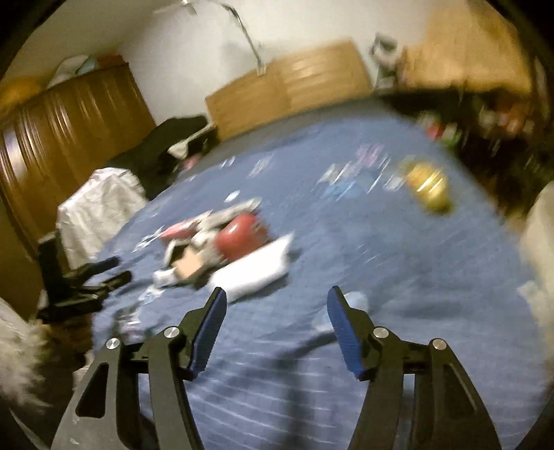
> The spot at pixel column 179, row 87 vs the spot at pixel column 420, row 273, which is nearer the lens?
The spot at pixel column 420, row 273.
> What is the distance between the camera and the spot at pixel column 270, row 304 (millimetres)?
Approx. 225mm.
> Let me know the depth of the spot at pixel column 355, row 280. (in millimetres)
Approx. 198mm.
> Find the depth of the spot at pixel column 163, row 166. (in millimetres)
Approx. 1638mm.
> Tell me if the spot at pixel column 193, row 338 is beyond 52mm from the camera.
Yes.
